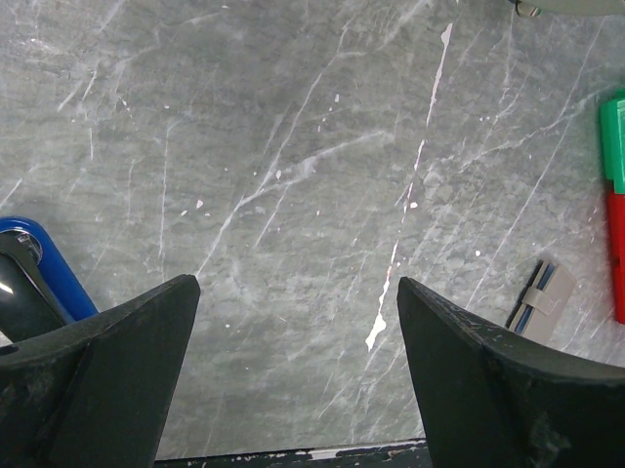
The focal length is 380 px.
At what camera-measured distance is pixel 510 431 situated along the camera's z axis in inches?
2.86

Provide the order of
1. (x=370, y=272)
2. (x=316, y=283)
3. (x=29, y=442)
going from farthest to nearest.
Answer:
1. (x=370, y=272)
2. (x=316, y=283)
3. (x=29, y=442)

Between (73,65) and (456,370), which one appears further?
(73,65)

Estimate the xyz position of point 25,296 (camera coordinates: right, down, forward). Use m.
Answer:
(-0.152, 0.032, 0.201)

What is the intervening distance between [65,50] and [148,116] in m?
0.059

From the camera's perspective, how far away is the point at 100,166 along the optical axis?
255mm

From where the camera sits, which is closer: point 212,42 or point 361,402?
point 212,42

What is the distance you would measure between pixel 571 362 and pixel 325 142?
0.278m

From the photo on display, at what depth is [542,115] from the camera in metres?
0.440

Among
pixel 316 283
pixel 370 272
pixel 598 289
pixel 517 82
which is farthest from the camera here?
pixel 598 289

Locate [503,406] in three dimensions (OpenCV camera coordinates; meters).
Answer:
(0.038, 0.033, 0.075)

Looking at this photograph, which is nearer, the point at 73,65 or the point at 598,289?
the point at 73,65

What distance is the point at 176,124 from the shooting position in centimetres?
27.2

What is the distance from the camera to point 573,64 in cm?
45.0

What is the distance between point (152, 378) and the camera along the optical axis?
113 millimetres

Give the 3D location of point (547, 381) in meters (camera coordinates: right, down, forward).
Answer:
(0.038, 0.023, 0.061)

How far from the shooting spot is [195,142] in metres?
0.279

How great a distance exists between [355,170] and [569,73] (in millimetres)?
317

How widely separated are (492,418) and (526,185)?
43.8 cm

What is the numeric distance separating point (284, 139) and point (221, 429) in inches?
9.91

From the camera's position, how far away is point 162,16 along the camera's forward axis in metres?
0.256

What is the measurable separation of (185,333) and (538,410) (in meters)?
0.113

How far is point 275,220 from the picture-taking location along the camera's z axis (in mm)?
317
